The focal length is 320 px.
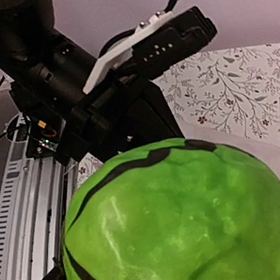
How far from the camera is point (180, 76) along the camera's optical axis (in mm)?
723

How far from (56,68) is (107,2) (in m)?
0.55

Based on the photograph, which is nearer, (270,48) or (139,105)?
(139,105)

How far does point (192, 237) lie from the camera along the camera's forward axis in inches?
2.67

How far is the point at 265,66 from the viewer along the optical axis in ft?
2.29

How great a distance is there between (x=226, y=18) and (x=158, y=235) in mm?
799

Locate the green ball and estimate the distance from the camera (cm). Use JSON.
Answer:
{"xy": [183, 243], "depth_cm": 6.7}

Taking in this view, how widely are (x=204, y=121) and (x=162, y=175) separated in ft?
1.83

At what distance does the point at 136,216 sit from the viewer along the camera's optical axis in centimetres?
7.3

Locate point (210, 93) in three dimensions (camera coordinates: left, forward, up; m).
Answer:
(-0.152, 0.671, 0.100)

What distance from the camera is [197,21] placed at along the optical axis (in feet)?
0.59

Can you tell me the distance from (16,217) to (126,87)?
42.4 centimetres

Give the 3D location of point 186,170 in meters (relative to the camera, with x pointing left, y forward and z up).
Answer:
(-0.012, 0.080, -0.008)

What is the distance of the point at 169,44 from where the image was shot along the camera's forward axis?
184 millimetres

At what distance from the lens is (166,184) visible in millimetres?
77

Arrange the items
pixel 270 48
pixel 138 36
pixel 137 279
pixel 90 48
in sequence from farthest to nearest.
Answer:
pixel 90 48
pixel 270 48
pixel 138 36
pixel 137 279

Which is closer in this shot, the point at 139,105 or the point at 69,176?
the point at 139,105

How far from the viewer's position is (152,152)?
88mm
